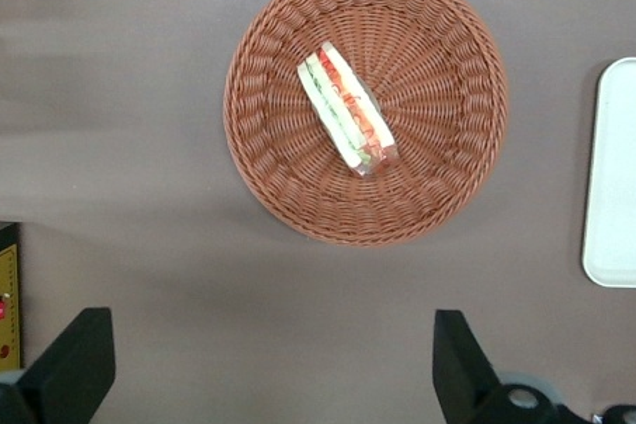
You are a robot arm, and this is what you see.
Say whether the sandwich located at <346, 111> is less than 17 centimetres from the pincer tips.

No.

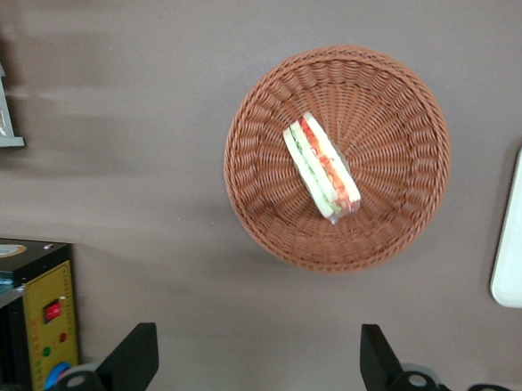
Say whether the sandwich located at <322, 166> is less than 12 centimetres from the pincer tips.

No.

